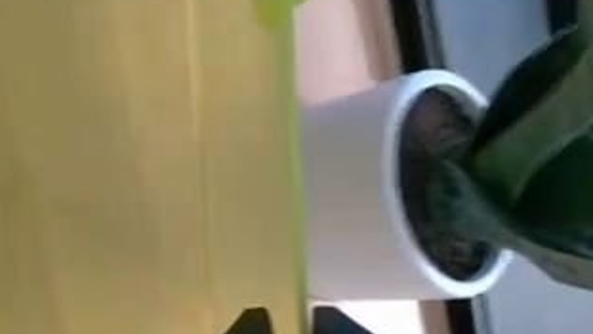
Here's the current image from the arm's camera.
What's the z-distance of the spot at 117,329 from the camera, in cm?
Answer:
approximately 22.4cm
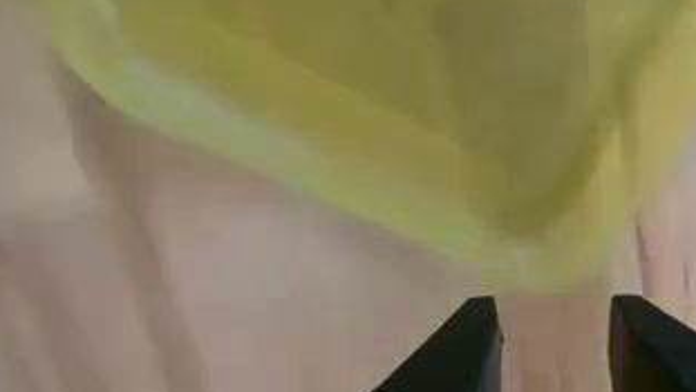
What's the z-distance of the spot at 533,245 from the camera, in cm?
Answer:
approximately 19.6cm
